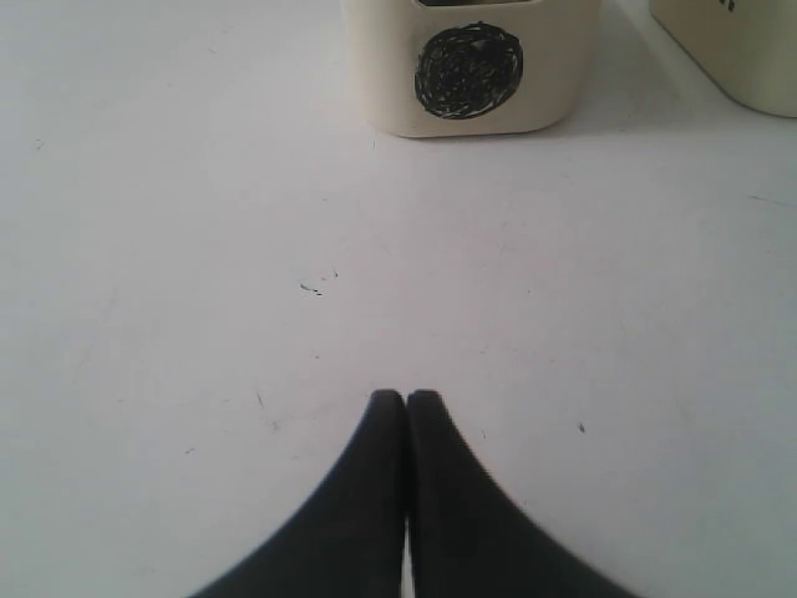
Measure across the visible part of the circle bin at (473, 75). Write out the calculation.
True span ≈ 15.3 cm
Edges: (355, 68), (587, 68)
Span in pixels = 587 - 355 = 232 px
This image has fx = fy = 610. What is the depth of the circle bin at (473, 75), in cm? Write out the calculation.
Distance from the camera = focal length × true span / span in pixels = 610 × 15.3 / 232 = 40.2 cm
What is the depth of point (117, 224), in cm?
37.1
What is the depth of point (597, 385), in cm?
27.2
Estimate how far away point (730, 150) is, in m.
0.40
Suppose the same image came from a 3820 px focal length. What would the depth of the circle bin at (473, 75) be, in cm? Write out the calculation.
Distance from the camera = focal length × true span / span in pixels = 3820 × 15.3 / 232 = 251.9 cm
